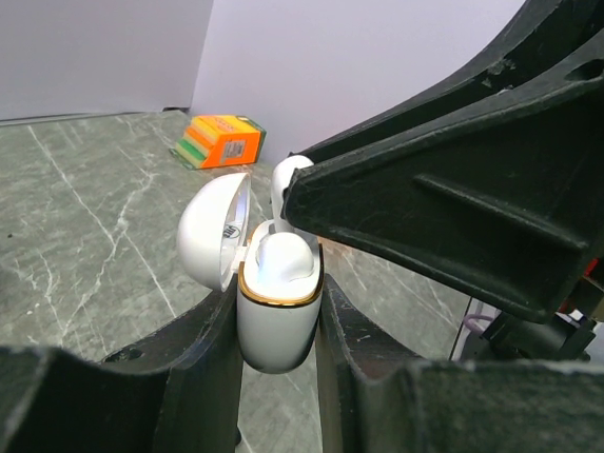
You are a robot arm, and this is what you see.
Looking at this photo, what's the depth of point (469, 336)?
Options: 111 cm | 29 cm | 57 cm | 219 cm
57 cm
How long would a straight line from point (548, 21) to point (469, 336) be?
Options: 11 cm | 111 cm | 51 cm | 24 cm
51 cm
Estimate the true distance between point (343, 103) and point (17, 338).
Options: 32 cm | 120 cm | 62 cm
62 cm
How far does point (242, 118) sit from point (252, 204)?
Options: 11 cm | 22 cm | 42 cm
22 cm
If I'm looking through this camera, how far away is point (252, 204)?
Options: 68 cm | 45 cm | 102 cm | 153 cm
68 cm
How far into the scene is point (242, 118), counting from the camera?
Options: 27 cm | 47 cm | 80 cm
80 cm
